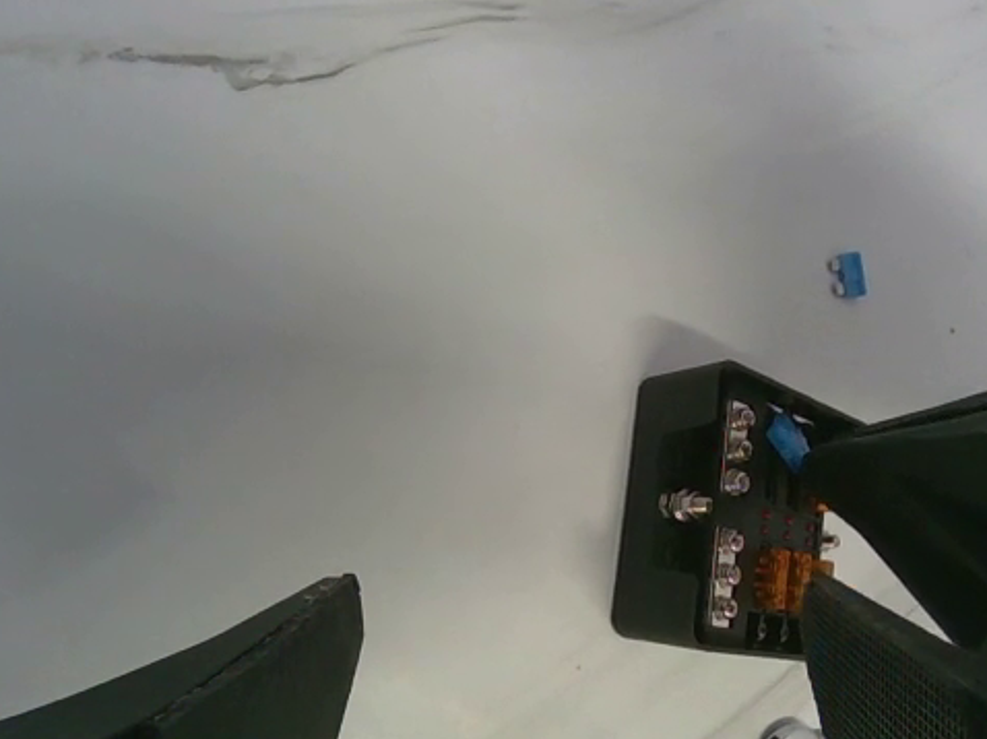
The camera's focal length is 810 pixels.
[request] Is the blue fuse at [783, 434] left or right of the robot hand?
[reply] right
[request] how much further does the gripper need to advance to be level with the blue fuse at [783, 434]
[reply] 0.09 meters
